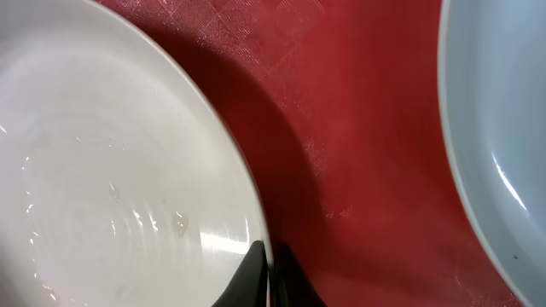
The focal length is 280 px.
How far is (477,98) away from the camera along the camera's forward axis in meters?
0.071

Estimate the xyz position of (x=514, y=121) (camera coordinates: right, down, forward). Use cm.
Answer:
(6.3, -0.8, 7.1)

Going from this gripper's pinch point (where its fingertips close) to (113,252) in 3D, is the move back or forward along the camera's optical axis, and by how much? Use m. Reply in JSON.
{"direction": "forward", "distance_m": 0.025}

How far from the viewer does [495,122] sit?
0.071 metres

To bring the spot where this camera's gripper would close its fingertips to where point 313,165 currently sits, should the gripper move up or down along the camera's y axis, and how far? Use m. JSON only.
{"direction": "up", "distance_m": 0.030}

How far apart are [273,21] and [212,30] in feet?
0.070

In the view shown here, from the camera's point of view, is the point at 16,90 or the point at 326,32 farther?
the point at 16,90

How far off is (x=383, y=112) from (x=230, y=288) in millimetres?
64

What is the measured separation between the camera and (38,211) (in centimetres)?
13.1

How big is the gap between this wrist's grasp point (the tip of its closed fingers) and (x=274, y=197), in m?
0.019

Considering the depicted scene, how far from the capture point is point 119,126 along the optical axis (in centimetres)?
11.0

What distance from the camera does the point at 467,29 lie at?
67mm

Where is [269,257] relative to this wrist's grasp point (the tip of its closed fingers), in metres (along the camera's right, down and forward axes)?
(0.000, 0.002, 0.000)

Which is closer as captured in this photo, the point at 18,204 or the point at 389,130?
the point at 389,130

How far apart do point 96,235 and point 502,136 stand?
0.152 metres

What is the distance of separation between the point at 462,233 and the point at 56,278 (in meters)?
0.174

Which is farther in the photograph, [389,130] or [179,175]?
[179,175]

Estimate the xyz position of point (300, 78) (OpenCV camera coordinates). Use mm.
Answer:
(10, -24, 88)

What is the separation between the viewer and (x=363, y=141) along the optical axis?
0.086 metres

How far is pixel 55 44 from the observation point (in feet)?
0.364

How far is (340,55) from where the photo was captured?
83 millimetres

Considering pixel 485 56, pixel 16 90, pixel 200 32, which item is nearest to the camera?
pixel 485 56

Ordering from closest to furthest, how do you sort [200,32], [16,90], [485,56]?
[485,56] → [200,32] → [16,90]

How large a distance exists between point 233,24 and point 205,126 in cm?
3.6

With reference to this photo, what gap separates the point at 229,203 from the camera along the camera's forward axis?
100 mm

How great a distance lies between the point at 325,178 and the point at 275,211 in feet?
0.070

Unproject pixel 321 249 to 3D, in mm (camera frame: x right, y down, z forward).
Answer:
(18, 34, 96)
